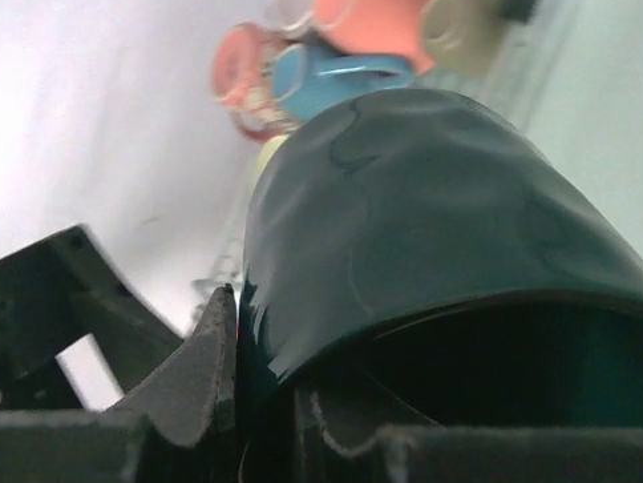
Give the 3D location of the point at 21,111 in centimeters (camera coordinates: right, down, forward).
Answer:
(-35.0, -15.2, 63.8)

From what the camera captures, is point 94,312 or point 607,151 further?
point 607,151

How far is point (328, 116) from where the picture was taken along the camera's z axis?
14.3 centimetres

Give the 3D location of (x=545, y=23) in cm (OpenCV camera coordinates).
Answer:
(18.4, -18.0, 48.7)

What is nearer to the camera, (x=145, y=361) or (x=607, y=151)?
(x=145, y=361)

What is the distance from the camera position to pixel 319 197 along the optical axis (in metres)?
0.120

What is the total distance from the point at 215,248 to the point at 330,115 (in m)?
0.733

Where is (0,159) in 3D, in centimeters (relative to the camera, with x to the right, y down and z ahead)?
(-37.8, -9.7, 64.2)

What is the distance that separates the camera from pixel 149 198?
2.521 ft

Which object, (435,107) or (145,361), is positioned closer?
(435,107)

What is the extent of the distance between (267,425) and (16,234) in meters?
0.703

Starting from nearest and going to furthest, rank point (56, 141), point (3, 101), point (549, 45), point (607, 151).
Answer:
point (607, 151) < point (549, 45) < point (3, 101) < point (56, 141)

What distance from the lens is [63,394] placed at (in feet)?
0.845

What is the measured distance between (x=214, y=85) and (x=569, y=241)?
52.8 cm

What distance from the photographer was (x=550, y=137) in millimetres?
469

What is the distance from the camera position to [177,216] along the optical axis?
0.801 meters

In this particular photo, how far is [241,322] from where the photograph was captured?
116 mm

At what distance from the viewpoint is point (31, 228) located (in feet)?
2.267

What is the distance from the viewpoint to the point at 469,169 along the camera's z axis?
11.3 centimetres

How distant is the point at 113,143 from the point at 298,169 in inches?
25.42

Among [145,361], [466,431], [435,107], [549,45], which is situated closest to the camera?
[466,431]

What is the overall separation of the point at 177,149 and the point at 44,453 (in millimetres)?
766

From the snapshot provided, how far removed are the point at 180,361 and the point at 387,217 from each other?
4.5 centimetres
